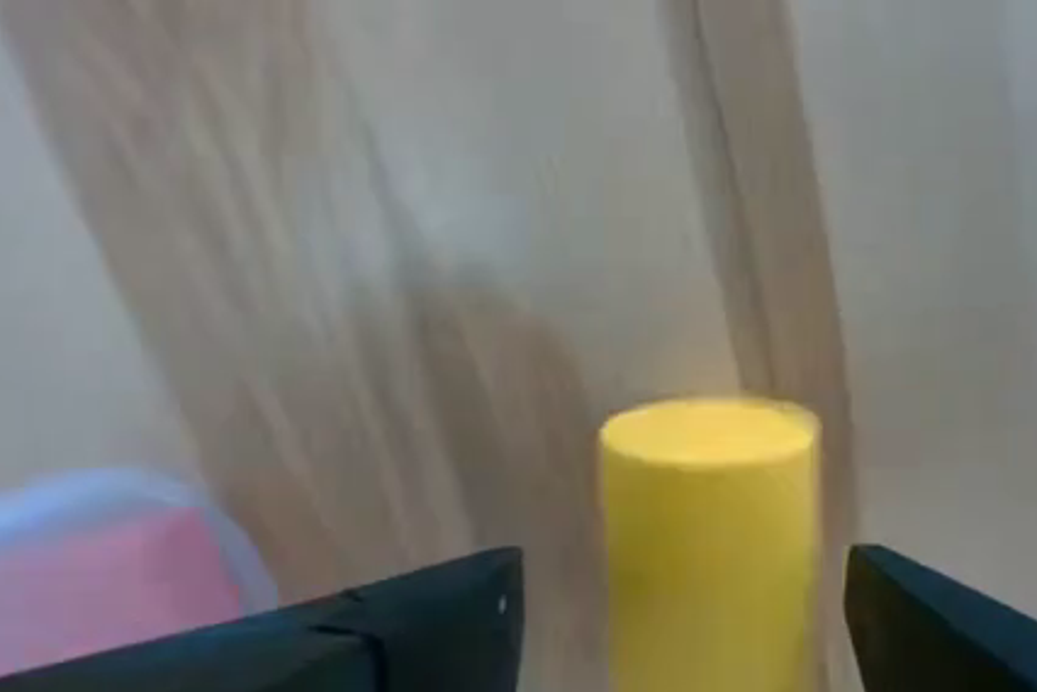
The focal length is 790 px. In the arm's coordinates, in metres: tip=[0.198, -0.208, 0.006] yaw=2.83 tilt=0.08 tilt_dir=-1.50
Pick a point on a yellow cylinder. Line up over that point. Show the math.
Yellow cylinder: at (709, 622)
Going straight down, the gripper lands at: (689, 583)
Gap right in the picture ≈ 0.002 m
Gap up in the picture ≈ 0.001 m
Picture right, in the arm's axes = (cos(yaw), sin(yaw)) = (cos(2.83), sin(2.83)) = (-0.952, 0.307)
Picture up, in the arm's axes = (-sin(yaw), cos(yaw)) = (-0.307, -0.952)
Move = gap right × picture right + gap up × picture up = 0.002 × (-0.952, 0.307) + 0.001 × (-0.307, -0.952) = (-0.002, 0.000) m
Target = tip + move = (0.198, -0.208) + (-0.002, 0.000) = (0.196, -0.208) m
Distance to move = √((-0.002)² + 0.000²) = 0.002 m
Lined up before the move (within 0.02 m)? 0.002 < 0.02, so yes
